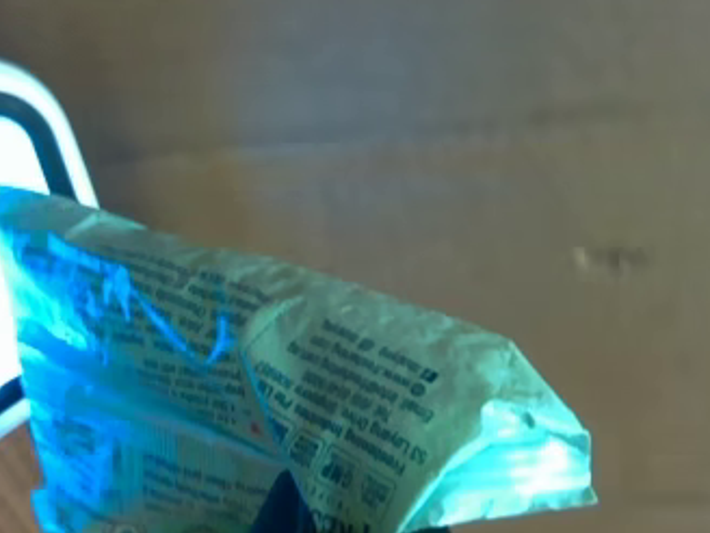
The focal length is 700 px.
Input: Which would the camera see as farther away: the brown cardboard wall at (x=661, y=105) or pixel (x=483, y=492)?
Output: The brown cardboard wall at (x=661, y=105).
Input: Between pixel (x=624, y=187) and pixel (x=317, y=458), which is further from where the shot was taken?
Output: Pixel (x=624, y=187).
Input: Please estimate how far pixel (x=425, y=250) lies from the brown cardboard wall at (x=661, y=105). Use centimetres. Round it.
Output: 8 centimeters.
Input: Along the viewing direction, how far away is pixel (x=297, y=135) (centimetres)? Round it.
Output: 21 centimeters.
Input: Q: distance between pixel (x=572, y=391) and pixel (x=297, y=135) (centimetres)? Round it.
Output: 12 centimeters.
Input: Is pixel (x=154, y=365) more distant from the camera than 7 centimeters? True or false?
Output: True.
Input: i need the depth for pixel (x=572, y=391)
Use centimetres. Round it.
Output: 23 centimeters.
